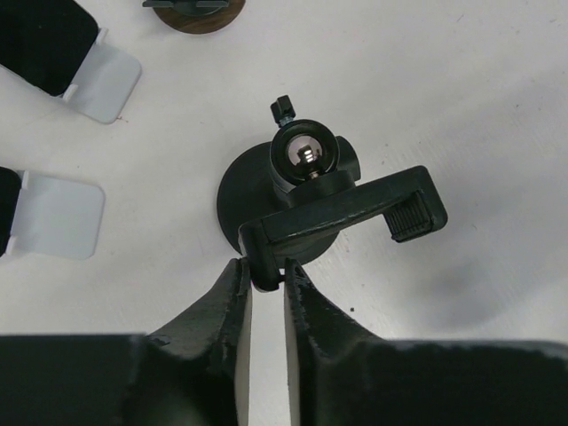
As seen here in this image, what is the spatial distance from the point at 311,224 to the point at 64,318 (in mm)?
290

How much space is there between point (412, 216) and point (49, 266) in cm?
31.7

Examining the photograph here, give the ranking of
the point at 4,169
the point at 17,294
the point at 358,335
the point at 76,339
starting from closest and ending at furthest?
the point at 76,339
the point at 358,335
the point at 4,169
the point at 17,294

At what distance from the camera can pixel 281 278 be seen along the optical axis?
135 millimetres

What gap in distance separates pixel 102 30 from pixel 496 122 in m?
0.354

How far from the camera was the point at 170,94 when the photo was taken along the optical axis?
1.145 ft

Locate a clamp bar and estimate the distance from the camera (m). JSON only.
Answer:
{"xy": [345, 211], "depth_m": 0.142}

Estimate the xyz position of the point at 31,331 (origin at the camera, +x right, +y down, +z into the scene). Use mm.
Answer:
(-220, 103, 326)

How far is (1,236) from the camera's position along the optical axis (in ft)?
0.926

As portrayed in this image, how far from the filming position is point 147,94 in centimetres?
34.8

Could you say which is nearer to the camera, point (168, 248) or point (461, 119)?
point (168, 248)

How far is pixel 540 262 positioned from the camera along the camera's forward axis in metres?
0.358

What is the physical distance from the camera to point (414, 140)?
0.359 m

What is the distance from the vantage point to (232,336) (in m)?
0.086

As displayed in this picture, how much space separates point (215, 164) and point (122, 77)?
0.375 ft

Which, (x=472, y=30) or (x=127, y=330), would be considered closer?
(x=127, y=330)

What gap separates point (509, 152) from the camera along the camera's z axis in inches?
14.31

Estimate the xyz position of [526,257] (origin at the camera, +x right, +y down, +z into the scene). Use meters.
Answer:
(0.223, 0.041, 0.357)
